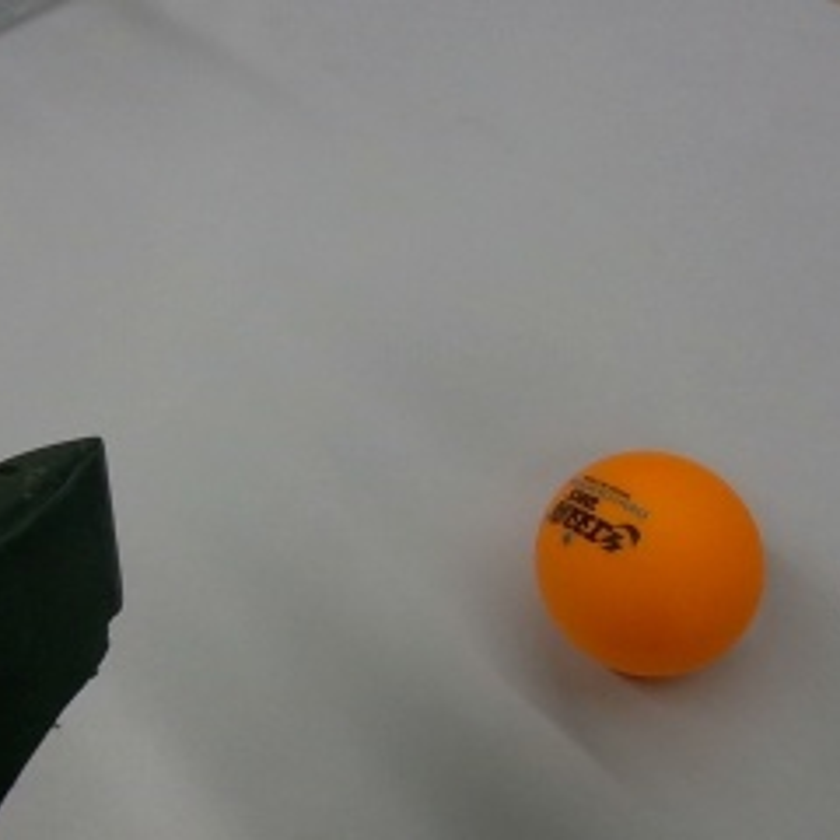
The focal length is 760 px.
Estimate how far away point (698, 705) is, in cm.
14.2
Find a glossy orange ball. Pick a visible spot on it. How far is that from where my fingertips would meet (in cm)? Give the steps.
Where the fingertips would meet: at (478, 477), depth ≈ 11.2 cm
Glossy orange ball: at (649, 565), depth ≈ 12.0 cm
Forward = object depth − fingertip depth = 12.0 − 11.2 = 0.8 cm
Right of the fingertips ≈ 2.8 cm
Down from the fingertips ≈ 1.5 cm
Distance = √(forward² + right² + down²) = √(0.8² + 2.8² + 1.5²) = 3.3 cm
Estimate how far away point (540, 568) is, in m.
0.135
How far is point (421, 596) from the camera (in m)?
0.156
